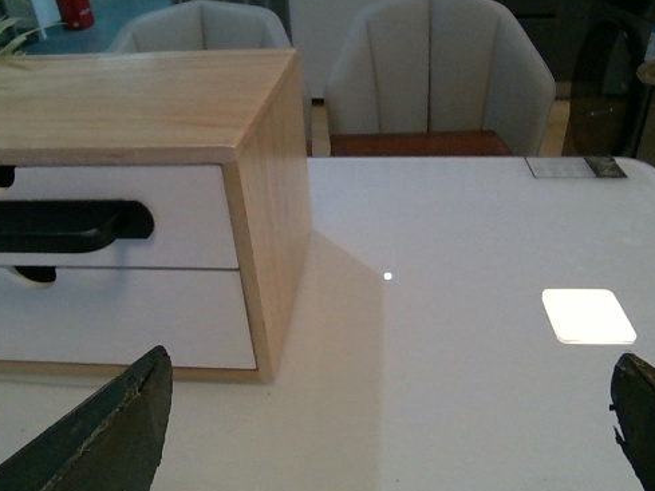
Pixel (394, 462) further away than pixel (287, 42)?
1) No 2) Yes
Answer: 1
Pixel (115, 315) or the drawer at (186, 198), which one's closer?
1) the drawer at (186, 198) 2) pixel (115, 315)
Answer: 1
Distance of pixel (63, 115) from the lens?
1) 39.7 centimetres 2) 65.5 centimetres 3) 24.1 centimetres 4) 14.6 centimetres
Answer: 1
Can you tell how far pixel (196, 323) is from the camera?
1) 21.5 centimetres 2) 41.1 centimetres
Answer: 2
